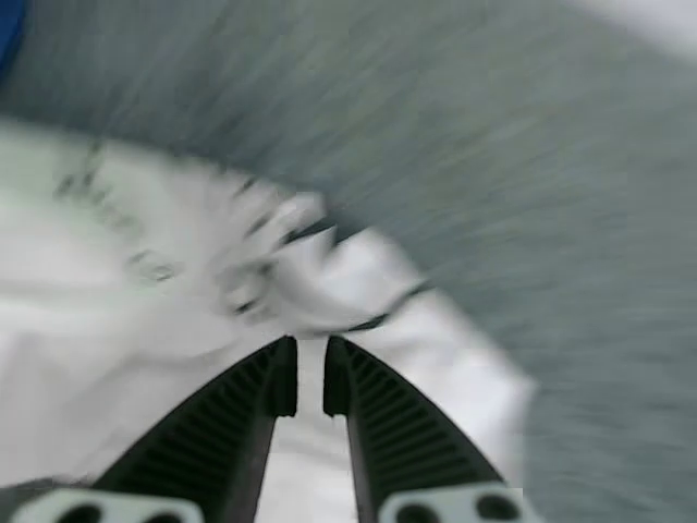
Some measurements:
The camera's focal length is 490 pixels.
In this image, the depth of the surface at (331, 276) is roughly 22.0 centimetres.
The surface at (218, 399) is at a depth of 10.1 centimetres.
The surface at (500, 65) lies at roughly 27.6 centimetres from the camera.
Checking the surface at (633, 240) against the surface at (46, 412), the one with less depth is the surface at (46, 412).
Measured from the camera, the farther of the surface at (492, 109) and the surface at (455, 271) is the surface at (492, 109).
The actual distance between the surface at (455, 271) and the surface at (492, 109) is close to 9.8 centimetres.
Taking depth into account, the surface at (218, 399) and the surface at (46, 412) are 13.5 centimetres apart.
